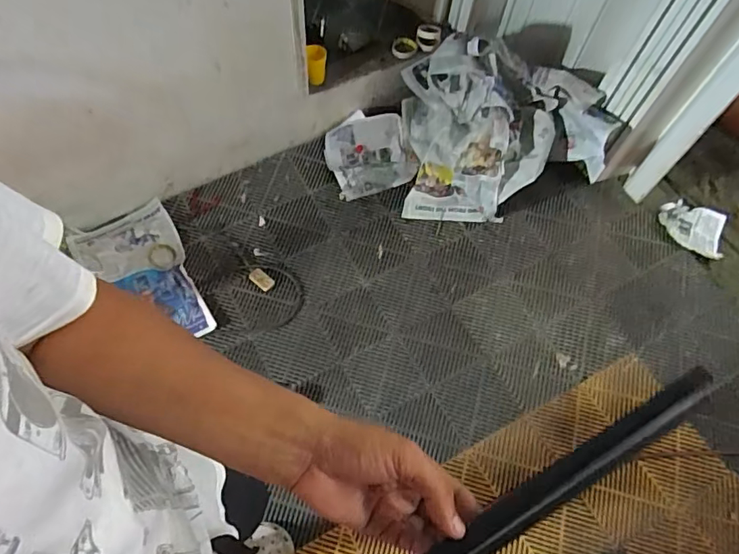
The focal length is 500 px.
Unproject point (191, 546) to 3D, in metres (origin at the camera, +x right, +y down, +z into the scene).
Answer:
(-0.154, 0.233, 0.414)

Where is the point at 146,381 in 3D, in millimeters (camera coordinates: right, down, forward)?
(-164, 77, 357)

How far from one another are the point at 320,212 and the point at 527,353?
0.797m

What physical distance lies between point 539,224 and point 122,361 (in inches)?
61.73

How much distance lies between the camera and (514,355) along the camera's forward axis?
152.3 cm

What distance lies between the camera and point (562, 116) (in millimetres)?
1592

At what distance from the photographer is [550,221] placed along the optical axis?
1727mm

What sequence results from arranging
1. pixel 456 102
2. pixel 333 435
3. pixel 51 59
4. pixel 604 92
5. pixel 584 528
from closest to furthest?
pixel 333 435
pixel 51 59
pixel 584 528
pixel 604 92
pixel 456 102

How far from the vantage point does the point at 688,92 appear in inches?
54.44

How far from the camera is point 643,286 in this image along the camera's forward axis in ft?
5.351

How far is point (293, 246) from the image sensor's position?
5.372 ft

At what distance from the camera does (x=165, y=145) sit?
1477 mm

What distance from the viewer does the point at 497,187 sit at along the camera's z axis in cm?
157.9

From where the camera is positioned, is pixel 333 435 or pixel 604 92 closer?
pixel 333 435

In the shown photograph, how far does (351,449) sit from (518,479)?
1166mm

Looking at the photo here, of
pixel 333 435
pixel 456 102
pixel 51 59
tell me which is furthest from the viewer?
pixel 456 102

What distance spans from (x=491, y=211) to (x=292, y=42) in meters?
0.791

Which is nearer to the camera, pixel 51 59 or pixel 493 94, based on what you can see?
pixel 51 59

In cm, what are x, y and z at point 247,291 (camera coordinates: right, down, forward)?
(-38.5, 4.7, 155.4)

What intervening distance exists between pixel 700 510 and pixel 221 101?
1736 mm

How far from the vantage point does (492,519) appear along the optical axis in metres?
0.341

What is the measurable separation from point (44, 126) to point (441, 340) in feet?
3.944

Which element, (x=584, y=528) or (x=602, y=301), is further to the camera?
(x=602, y=301)
